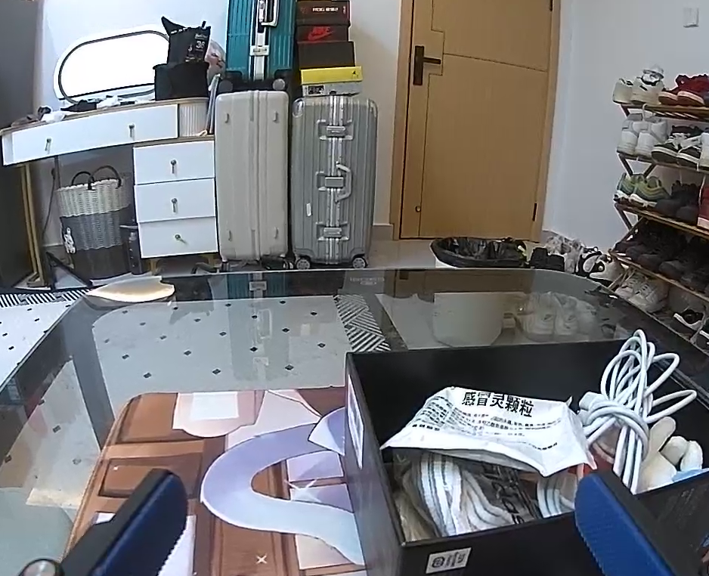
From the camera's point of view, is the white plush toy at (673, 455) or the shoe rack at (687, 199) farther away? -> shoe rack
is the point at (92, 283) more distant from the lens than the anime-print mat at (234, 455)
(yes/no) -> yes
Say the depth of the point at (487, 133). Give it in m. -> 2.4
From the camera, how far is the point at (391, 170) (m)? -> 2.4
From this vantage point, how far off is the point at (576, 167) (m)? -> 2.3
